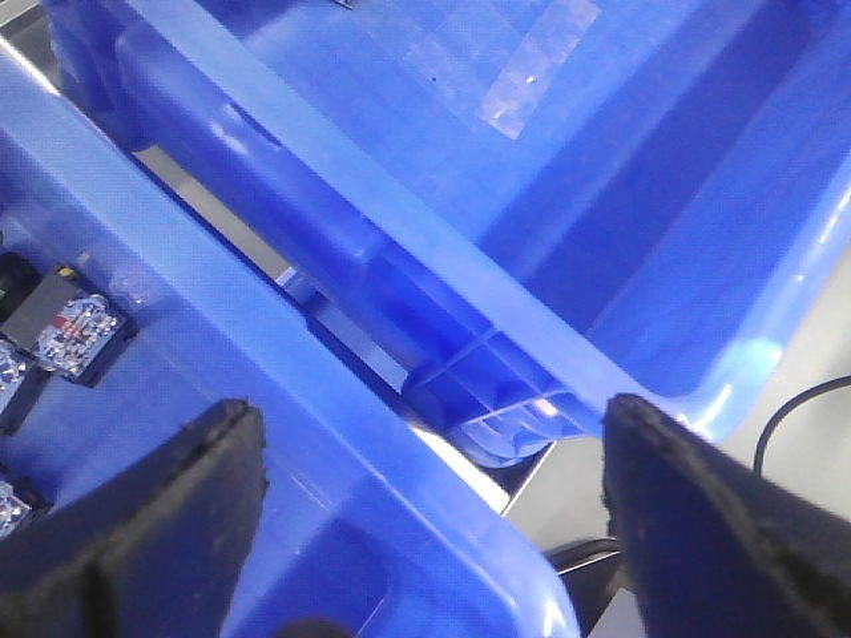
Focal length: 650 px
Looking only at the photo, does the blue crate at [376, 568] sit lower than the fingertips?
Yes

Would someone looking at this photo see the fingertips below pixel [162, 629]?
No

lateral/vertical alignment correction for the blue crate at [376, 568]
Left by 20 mm, down by 144 mm

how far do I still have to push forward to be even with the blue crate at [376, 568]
132 mm

